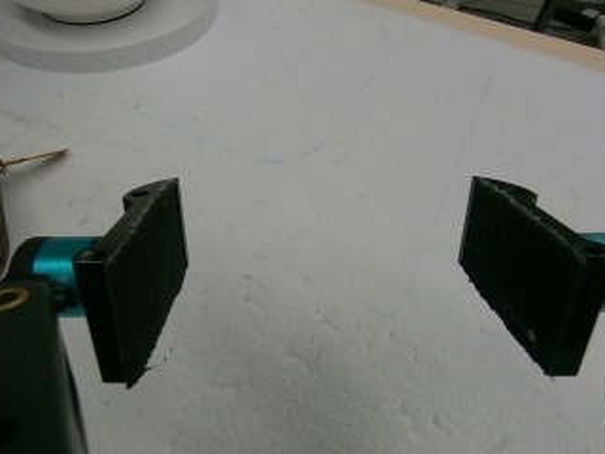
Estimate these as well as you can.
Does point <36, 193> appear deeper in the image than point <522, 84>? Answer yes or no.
no
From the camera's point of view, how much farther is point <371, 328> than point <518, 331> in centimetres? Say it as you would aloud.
eight centimetres
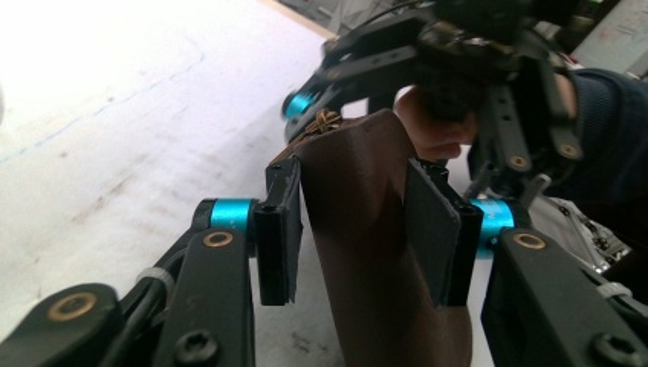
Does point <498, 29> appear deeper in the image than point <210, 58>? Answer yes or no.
no
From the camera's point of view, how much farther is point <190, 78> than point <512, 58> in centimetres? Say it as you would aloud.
eight centimetres
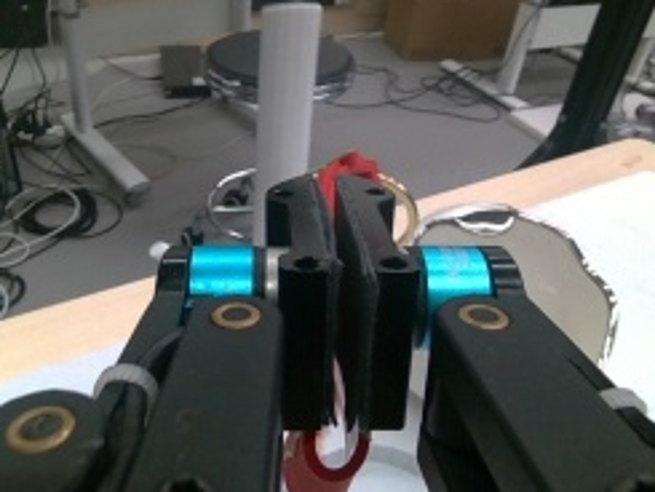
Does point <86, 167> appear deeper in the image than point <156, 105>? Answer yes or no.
no
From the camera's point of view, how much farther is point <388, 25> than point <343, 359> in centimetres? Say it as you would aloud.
two hundred sixty-four centimetres
